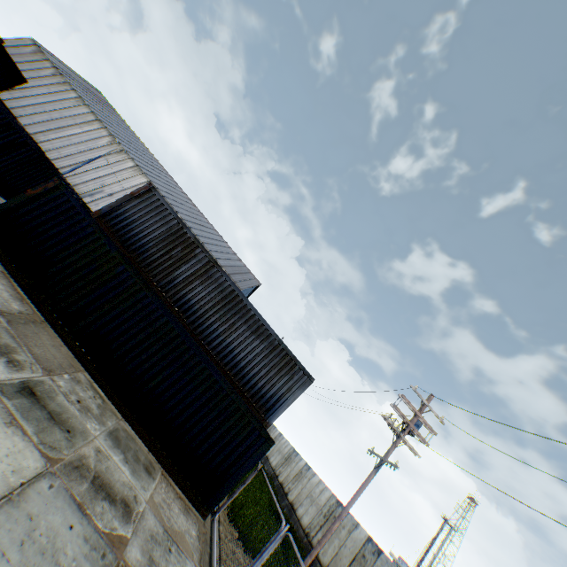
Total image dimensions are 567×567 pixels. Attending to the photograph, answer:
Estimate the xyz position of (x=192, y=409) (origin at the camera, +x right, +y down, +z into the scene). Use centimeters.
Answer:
(-303, 421, 945)

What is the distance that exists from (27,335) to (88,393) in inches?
87.0

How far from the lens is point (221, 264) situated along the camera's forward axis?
39875mm

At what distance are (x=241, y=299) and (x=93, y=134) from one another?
41.5 metres

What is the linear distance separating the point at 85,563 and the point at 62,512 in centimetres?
83

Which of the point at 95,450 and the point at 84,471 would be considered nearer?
the point at 84,471

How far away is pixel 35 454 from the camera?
4887 mm

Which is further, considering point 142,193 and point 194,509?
point 142,193

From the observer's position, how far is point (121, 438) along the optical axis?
7.87 m

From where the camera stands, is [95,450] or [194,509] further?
[194,509]

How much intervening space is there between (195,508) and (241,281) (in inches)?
1349

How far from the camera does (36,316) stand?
8672 mm

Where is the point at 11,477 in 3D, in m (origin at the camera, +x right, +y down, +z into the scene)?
(-4.02, 2.85, 4.18)

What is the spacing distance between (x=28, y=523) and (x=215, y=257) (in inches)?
1459

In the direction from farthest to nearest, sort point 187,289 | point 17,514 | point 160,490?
point 187,289 → point 160,490 → point 17,514

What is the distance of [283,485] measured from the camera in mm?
24938

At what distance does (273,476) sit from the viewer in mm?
27391

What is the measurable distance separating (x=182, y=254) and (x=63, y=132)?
39.4 m

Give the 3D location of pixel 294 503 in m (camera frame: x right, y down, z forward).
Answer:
(0.85, 16.81, 21.64)

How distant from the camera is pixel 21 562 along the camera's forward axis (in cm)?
350

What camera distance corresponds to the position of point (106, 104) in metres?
50.3

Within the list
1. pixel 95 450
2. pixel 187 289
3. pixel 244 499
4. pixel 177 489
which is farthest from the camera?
pixel 244 499

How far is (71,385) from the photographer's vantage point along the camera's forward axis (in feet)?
24.7
